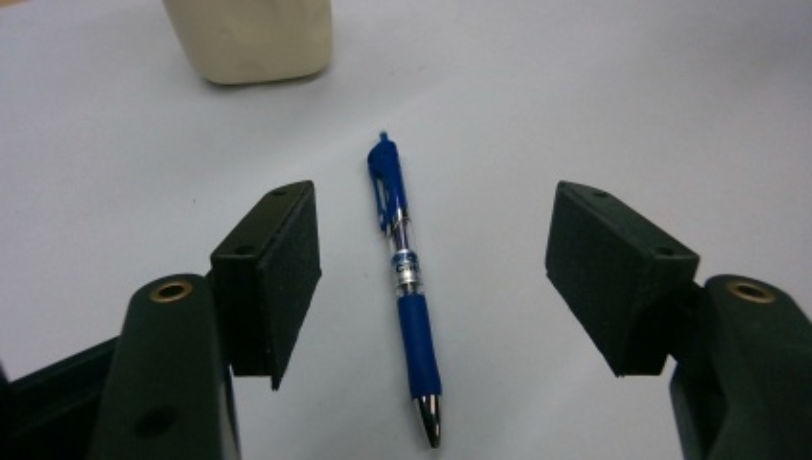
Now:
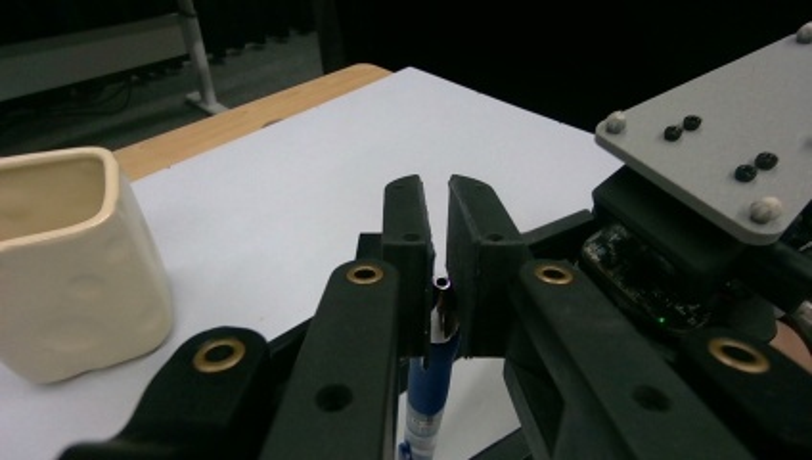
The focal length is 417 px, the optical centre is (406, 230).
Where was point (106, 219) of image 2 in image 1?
out of view
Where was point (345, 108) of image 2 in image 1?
out of view
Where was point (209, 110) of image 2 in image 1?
out of view
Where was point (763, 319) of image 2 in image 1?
out of view
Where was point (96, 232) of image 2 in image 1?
out of view
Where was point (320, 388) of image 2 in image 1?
on the gripper
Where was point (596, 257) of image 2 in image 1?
out of view
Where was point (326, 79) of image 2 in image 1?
out of view
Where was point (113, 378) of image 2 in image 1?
[277, 95]
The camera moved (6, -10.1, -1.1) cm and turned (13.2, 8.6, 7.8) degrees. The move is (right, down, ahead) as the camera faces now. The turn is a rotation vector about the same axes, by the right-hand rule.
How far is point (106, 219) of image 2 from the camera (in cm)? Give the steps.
In image 1: out of view, so can't triangulate
Depth: about 19.9 cm
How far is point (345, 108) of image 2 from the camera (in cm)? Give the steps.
In image 1: out of view, so can't triangulate
Depth: about 54.0 cm
